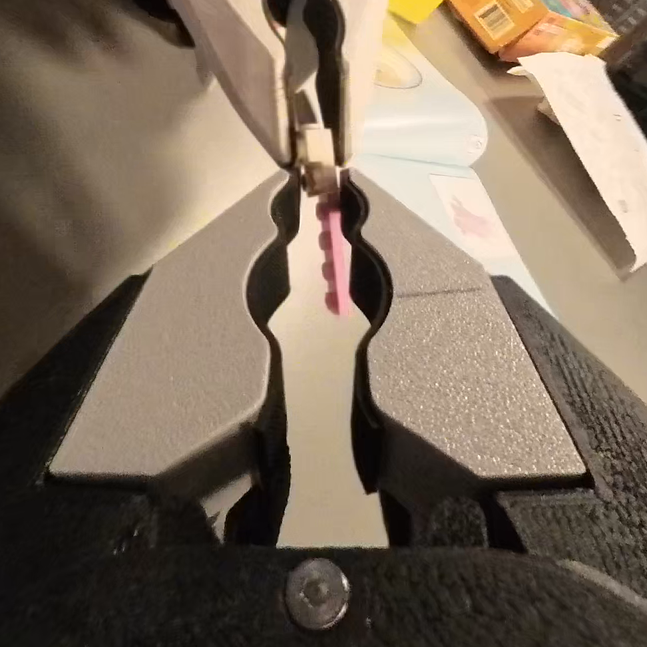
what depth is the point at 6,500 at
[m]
approx. 0.067 m

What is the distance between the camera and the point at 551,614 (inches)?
approx. 2.1 in

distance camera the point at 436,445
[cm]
approx. 7.1 cm

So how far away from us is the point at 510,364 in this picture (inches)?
approx. 3.2 in

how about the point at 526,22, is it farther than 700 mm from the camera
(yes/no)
no

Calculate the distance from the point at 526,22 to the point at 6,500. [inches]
approx. 20.2 in

